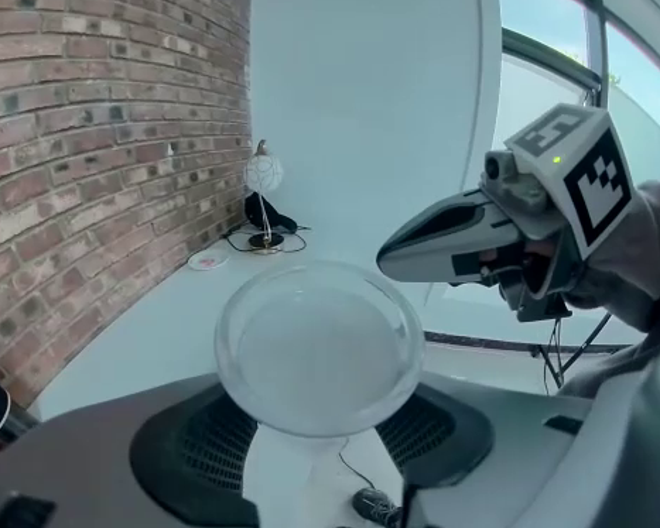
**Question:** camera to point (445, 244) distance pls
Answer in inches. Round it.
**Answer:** 5 inches.

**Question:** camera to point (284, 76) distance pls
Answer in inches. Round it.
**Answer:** 31 inches.

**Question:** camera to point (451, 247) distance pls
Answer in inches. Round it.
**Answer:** 5 inches.

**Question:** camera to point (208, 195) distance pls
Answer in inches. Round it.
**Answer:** 29 inches.

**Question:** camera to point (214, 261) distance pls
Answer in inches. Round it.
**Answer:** 27 inches.

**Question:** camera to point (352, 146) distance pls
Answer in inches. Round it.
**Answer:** 35 inches.

